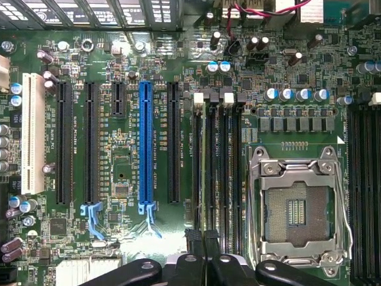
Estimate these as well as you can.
### depth from camera for pixel (117, 22)
Write numbers in words.
Nineteen centimetres

### what depth is the processor socket at (296, 208) at
Write numbers in words.
Twenty centimetres

### How far back from the lens is pixel (7, 37)? Write numbers in words.
Nineteen centimetres

